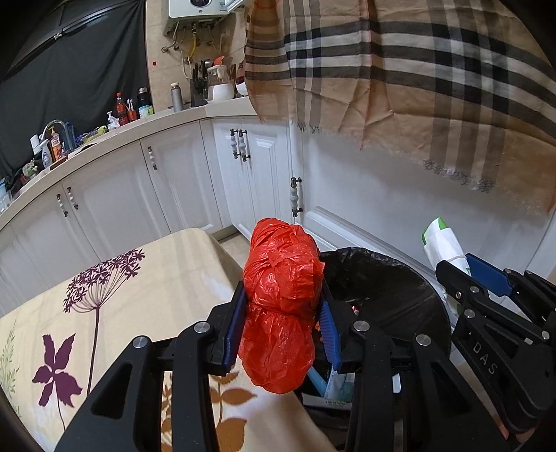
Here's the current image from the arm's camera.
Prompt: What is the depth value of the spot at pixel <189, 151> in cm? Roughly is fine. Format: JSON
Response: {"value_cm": 89}

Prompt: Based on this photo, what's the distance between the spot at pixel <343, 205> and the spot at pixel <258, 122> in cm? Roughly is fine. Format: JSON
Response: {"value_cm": 37}

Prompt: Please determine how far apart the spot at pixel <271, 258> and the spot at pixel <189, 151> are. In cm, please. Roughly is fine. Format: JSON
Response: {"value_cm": 98}

